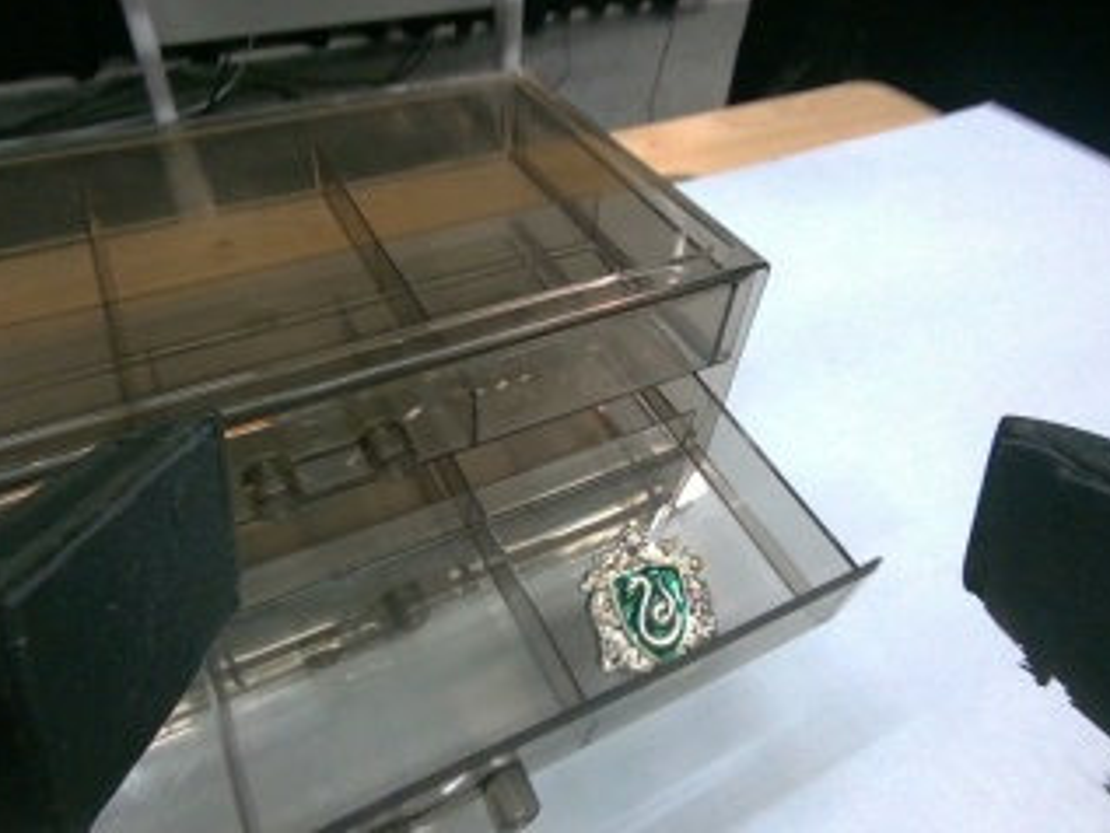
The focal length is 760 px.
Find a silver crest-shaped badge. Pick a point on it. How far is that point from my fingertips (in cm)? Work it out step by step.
Where the fingertips would meet: pixel (593, 464), depth: about 11.4 cm
Silver crest-shaped badge: pixel (646, 586), depth: about 19.2 cm
Ahead = object depth - fingertip depth = 19.2 - 11.4 = 7.8 cm
Right of the fingertips: about 2.0 cm
Down from the fingertips: about 3.6 cm
Distance = sqrt(ahead^2 + right^2 + down^2) = sqrt(7.8^2 + 2.0^2 + 3.6^2) = 8.8 cm
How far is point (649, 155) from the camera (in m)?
0.492
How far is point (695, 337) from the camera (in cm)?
20.0
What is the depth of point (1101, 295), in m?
0.374
